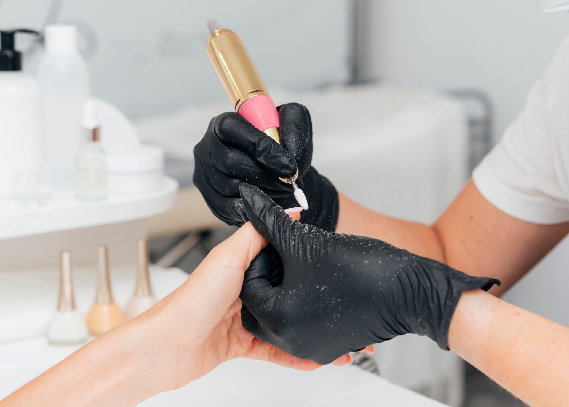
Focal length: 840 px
> Okay, and how long is the white plastic bottle at (62,98)? (Unit: inches)
6.2 inches
> Is the black nitrile glove at (340,288) small enough across to fit a 6 inches opening? (Y/N)
Y
> how wide is the dropper serum bottle at (91,159), more than 2.4 inches? (Y/N)
N
